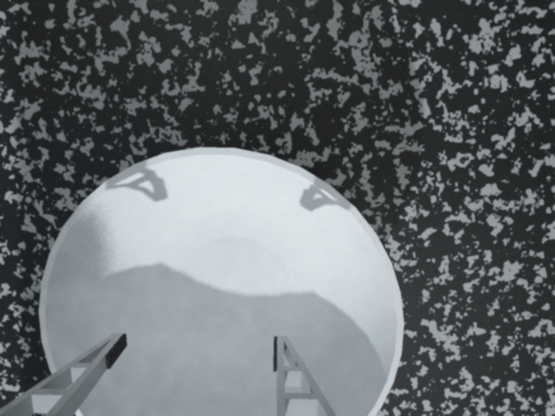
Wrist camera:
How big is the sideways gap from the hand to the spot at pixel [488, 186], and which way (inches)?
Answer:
6.1 inches to the right, approximately.
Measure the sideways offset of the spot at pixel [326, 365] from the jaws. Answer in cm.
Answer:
6.3 centimetres to the right or so.
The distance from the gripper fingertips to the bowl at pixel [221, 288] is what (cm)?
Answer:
5.1 centimetres in a straight line.
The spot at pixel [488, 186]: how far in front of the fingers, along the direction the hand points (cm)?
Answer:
About 5.3 centimetres.
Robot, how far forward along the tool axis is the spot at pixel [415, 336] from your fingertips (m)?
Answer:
0.050 metres more.
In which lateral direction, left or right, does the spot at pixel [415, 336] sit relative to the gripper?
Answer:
Easy: right.
